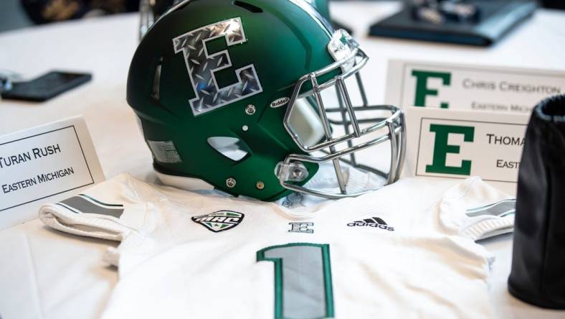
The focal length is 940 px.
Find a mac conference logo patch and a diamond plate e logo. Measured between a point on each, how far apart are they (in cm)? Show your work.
Mac conference logo patch: at (219, 220), depth: about 109.8 cm
Diamond plate e logo: at (215, 64), depth: about 109.0 cm
Offset across the image: about 18.1 cm
Depth offset = 109.8 - 109.0 = 0.8 cm
Straight-line distance = sqrt(offset across the image^2 + depth offset^2) = sqrt(18.1^2 + 0.8^2) = 18.1 cm
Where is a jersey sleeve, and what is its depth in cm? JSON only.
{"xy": [101, 213], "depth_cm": 109.8}
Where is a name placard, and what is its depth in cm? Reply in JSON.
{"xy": [466, 145], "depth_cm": 118.0}
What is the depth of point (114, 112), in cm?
152.9
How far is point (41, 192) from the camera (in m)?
1.153
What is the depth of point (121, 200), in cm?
112.7
